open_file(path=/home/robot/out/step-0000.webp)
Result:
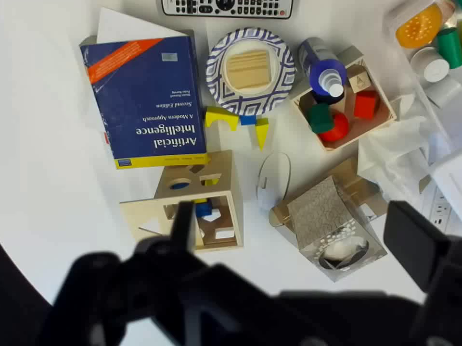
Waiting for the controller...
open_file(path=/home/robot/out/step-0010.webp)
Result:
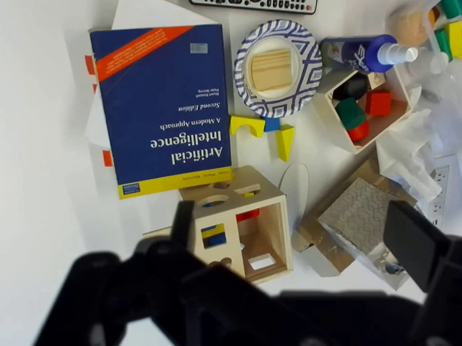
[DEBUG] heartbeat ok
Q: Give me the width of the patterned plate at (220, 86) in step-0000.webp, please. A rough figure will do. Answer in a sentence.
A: The true width of the patterned plate at (220, 86) in step-0000.webp is 15 centimetres.
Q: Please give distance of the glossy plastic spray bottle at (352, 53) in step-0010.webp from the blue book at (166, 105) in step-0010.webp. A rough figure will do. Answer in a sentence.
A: Between the glossy plastic spray bottle at (352, 53) in step-0010.webp and the blue book at (166, 105) in step-0010.webp, the distance is 28 centimetres.
